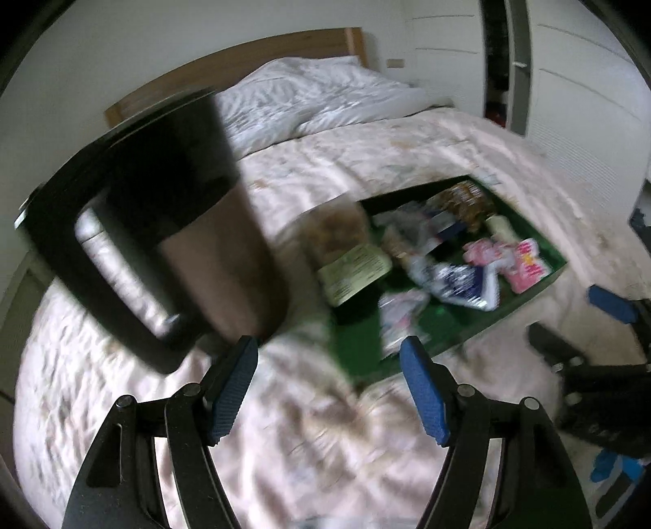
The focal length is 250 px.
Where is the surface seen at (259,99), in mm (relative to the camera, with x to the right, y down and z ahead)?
(-329, -853, 968)

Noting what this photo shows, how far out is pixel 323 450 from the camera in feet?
0.534

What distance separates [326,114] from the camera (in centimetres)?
69.6

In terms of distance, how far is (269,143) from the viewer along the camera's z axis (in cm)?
63.8

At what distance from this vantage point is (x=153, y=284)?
0.148 meters

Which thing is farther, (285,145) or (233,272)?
(285,145)

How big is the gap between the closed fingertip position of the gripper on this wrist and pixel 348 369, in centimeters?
9.4

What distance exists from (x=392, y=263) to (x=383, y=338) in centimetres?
8.4

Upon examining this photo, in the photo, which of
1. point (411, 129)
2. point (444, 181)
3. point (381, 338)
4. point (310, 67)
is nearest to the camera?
point (381, 338)

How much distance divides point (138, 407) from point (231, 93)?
1.442 m

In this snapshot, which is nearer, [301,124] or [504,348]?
[504,348]

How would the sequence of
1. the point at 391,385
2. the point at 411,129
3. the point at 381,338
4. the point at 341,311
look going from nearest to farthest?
the point at 391,385 < the point at 381,338 < the point at 341,311 < the point at 411,129

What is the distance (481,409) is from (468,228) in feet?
0.896

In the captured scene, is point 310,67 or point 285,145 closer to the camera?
point 285,145

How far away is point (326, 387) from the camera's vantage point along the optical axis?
197 millimetres

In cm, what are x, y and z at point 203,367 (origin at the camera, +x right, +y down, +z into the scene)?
(-13.0, 9.7, 22.7)

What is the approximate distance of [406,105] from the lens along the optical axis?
72.4 cm

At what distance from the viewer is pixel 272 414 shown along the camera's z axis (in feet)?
0.599

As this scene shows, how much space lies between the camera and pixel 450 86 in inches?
49.43

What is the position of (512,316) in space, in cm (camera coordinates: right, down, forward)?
(19.4, 4.4, 20.7)

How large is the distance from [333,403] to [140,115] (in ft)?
0.812

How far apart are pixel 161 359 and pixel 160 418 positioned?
86 millimetres

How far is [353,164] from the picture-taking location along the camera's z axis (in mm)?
470

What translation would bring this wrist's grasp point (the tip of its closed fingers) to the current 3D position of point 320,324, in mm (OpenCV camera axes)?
(-6, 14, 112)

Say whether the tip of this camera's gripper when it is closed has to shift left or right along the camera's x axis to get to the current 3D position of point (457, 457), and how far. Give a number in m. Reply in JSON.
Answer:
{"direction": "right", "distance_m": 0.033}

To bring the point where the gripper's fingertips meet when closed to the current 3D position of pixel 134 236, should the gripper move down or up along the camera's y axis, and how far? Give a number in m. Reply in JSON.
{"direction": "up", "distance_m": 0.059}

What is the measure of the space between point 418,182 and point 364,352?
12.14 inches
